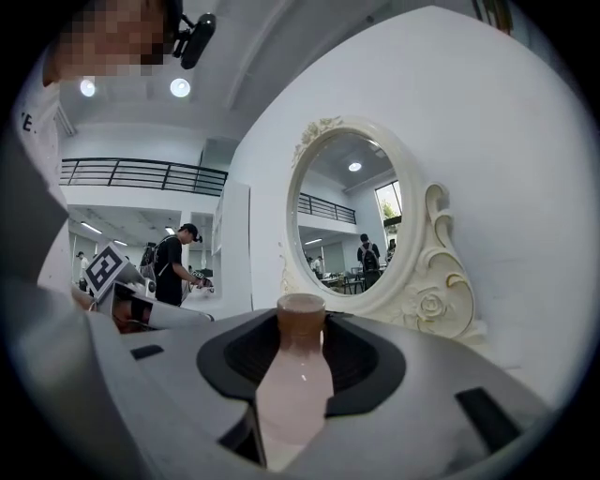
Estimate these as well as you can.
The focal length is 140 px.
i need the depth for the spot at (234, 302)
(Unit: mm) 1077
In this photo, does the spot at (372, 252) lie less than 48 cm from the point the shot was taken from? Yes.
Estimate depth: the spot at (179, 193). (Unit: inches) 103.8
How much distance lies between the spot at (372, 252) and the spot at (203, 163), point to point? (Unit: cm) 491.7
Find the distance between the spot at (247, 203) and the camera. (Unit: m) 1.335
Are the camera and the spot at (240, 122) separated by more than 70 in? Yes.
